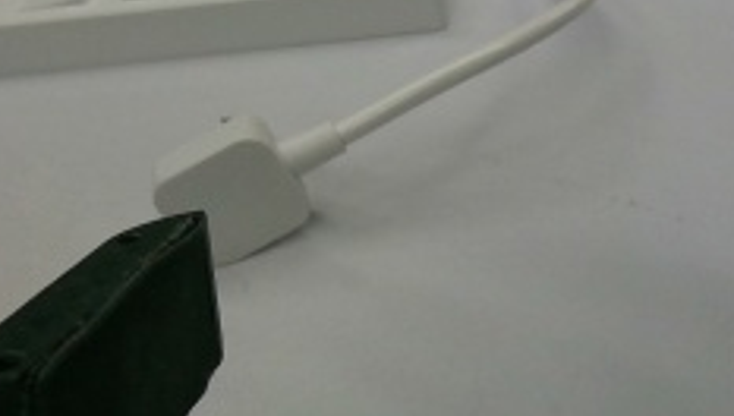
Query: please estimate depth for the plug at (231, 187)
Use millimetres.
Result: Approx. 198 millimetres.
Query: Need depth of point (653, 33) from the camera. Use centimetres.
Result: Approx. 26.8 centimetres.
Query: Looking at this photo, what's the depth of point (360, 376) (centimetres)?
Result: Approx. 17.6 centimetres.
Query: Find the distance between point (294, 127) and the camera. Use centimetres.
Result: Approx. 25.9 centimetres.
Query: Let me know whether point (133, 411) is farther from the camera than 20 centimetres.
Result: No.
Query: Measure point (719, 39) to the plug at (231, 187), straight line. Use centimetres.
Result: Approx. 19.8 centimetres.
